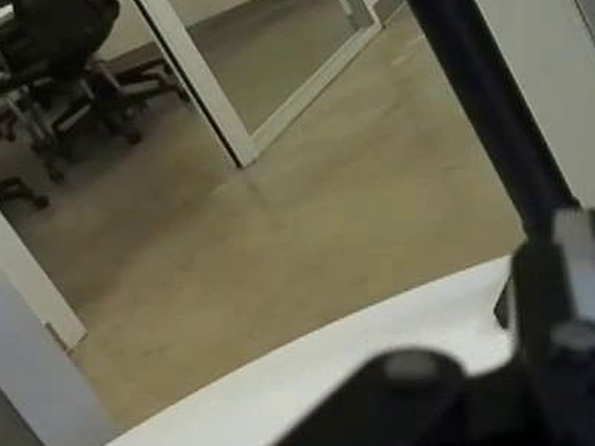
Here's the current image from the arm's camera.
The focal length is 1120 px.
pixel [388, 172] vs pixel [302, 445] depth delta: 288 centimetres
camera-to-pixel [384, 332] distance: 63 centimetres
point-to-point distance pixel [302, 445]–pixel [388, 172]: 290 centimetres
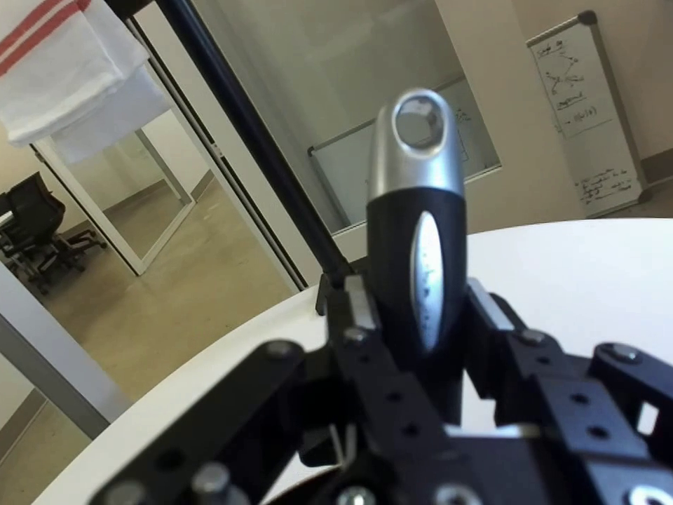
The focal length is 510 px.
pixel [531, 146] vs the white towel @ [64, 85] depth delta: 110 centimetres
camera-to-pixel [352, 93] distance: 170 centimetres
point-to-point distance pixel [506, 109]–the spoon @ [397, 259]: 153 centimetres
